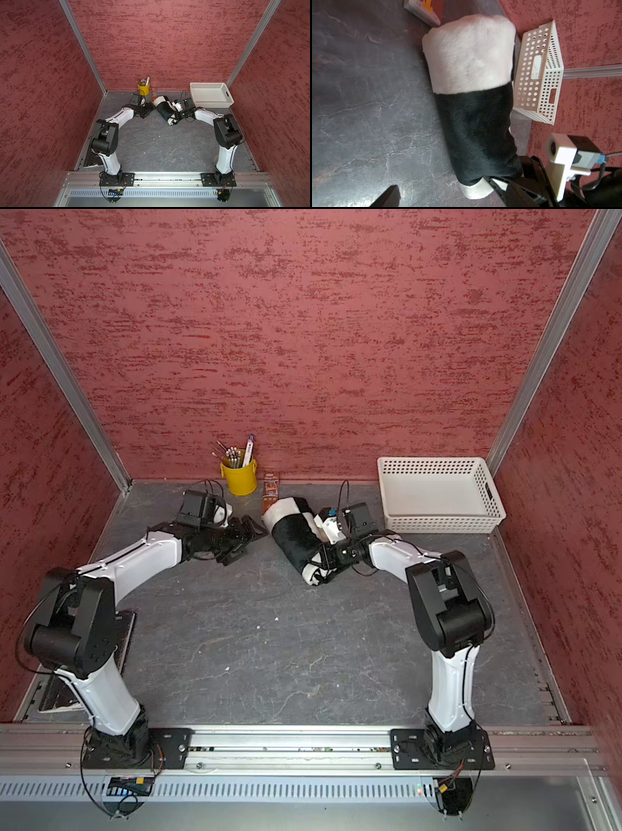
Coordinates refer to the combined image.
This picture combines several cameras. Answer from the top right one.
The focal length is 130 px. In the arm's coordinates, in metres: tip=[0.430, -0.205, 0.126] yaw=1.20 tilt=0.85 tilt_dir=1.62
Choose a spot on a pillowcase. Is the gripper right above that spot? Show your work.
Pillowcase: at (473, 101)
Where the gripper would land: (391, 147)
Error right in the picture: about 0.075 m
Error up in the picture: about 0.056 m
Picture right, in the arm's axes = (cos(yaw), sin(yaw)) = (cos(1.20), sin(1.20)) = (0.362, 0.932)
Picture up, in the arm's axes = (-sin(yaw), cos(yaw)) = (-0.932, 0.362)
Move = error right * picture right + error up * picture up = 0.075 * (0.362, 0.932) + 0.056 * (-0.932, 0.362) = (-0.025, 0.090) m
Goal = tip + move = (0.430, -0.205) + (-0.025, 0.090) = (0.405, -0.115) m
Length of the move = sqrt((-0.025)^2 + 0.090^2) = 0.093 m
Lined up (within 0.02 m)? 0.093 >= 0.02, so no
